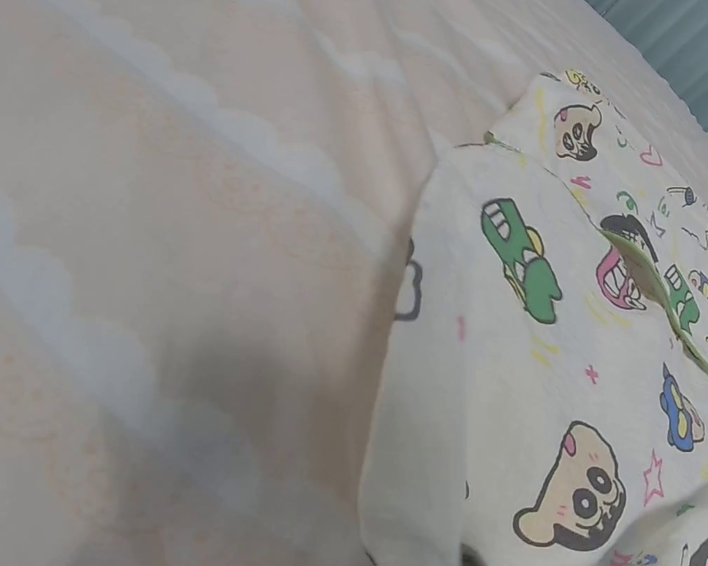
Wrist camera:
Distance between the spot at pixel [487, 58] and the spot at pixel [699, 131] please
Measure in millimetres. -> 963
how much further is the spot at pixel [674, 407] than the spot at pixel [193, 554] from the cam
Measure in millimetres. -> 58
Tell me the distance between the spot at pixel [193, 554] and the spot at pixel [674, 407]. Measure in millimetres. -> 195
